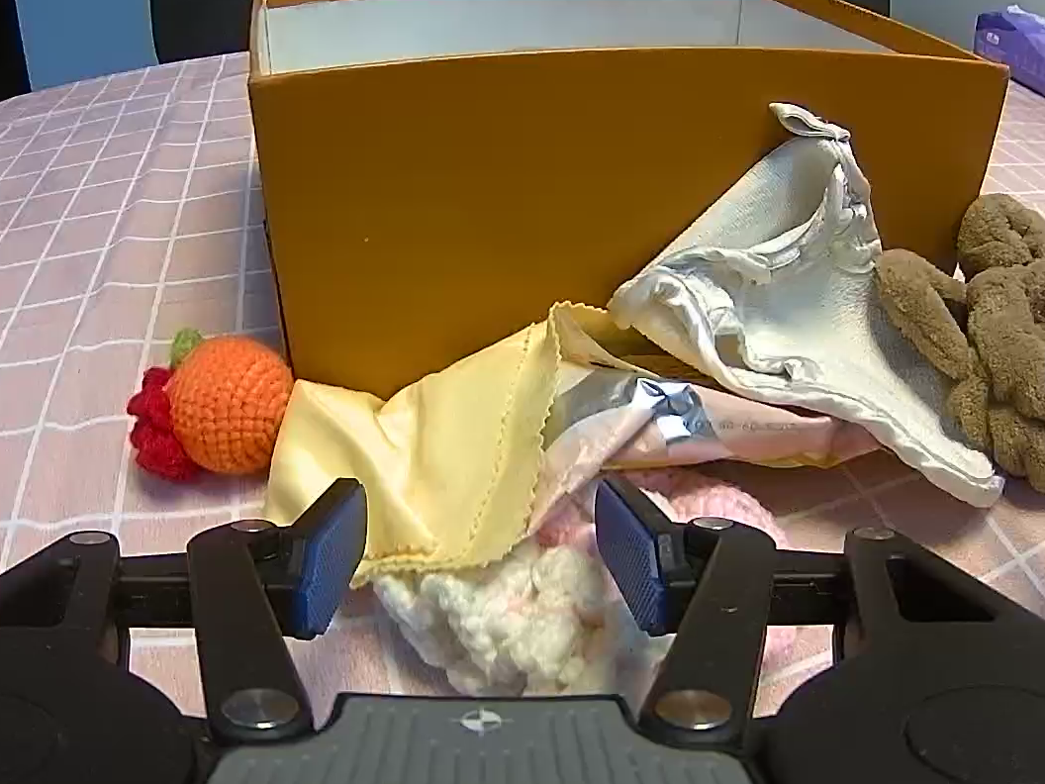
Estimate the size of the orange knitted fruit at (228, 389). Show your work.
Physical span ≈ 4.0 cm
Endpoints: (204, 468), (244, 338)
Span in the image = √((244 - 204)² + (468 - 338)²) = 136 px
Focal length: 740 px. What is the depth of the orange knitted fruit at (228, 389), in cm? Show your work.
Depth = focal length · physical span / span in the image = 740 · 4.0 / 136 = 21.8 cm
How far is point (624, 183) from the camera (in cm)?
21.5
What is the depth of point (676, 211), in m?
0.225
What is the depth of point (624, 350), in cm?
20.7
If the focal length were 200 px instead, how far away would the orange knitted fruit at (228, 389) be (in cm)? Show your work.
Depth = focal length · physical span / span in the image = 200 · 4.0 / 136 = 5.9 cm
